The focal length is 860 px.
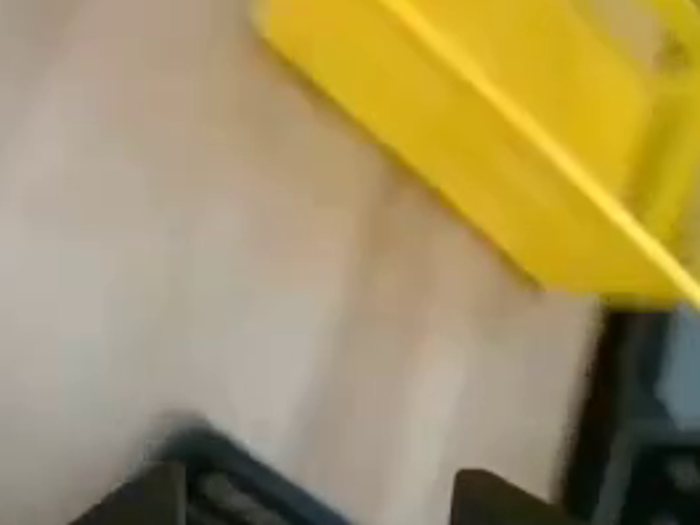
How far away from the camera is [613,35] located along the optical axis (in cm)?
31.2

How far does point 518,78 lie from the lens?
11.58 inches

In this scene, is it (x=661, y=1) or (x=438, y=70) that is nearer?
(x=438, y=70)

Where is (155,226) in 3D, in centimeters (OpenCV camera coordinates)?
(-5.1, -0.9, 21.9)

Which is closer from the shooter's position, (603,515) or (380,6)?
(380,6)

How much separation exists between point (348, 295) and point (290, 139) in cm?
4.7

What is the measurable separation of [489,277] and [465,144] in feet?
0.188

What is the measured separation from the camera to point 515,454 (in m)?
0.270

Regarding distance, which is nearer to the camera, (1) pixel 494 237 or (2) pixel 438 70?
(2) pixel 438 70

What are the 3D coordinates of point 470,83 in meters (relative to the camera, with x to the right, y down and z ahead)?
(0.027, -0.041, 0.209)

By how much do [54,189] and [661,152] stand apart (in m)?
0.198

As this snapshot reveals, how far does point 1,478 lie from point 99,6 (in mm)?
122

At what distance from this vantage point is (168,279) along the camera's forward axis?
219mm

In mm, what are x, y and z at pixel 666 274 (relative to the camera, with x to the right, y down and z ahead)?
(80, 4, 234)

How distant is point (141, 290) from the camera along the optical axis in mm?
214

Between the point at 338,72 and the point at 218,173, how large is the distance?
4.1 cm

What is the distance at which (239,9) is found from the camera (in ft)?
0.806

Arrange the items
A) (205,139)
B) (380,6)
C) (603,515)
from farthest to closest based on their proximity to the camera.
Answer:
1. (603,515)
2. (205,139)
3. (380,6)

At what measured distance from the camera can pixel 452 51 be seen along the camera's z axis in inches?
8.15

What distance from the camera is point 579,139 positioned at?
30.3 centimetres

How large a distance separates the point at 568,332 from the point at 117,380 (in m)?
0.154

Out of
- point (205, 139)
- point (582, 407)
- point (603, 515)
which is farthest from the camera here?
point (582, 407)

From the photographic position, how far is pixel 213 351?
221 mm
